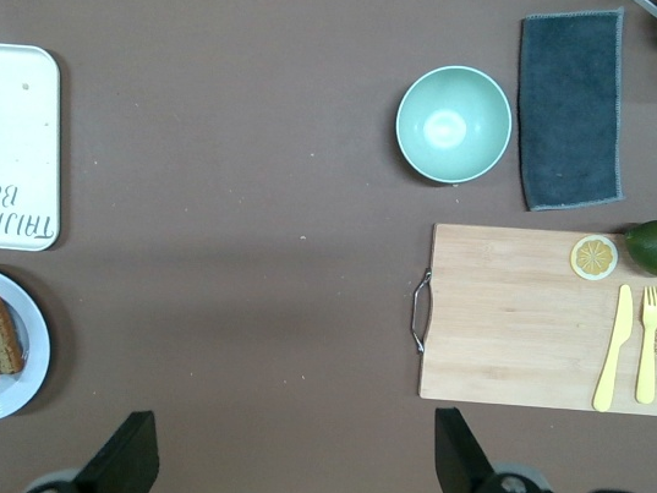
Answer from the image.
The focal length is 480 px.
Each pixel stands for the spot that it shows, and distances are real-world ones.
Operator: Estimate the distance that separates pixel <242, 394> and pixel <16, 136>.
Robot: 46.5 centimetres
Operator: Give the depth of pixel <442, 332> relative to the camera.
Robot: 62.8 centimetres
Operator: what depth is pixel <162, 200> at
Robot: 63.0 centimetres
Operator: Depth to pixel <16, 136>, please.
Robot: 62.7 centimetres
